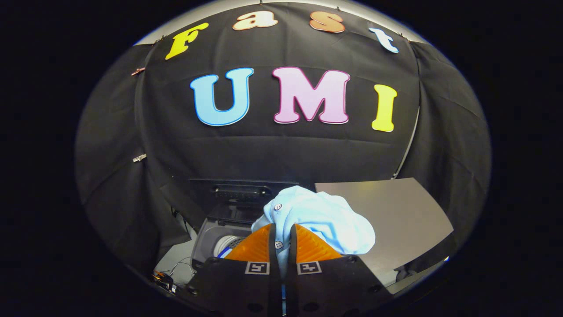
the pale blue shirt at x=323, y=217–the open washing machine at x=220, y=239 distance:
55 cm.
pixel x=178, y=134–pixel x=376, y=170 distance:
120 cm.
pixel x=263, y=108–pixel x=274, y=229 distance:
60 cm.
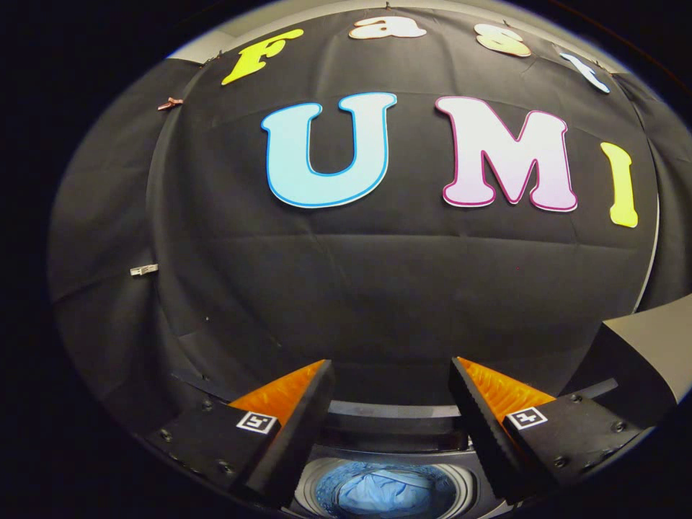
pixel x=251, y=244–pixel x=473, y=156 distance:
56 cm.
pixel x=348, y=136–pixel x=534, y=344 distance:
76 cm.
pixel x=566, y=151–pixel x=327, y=129 distance:
58 cm.
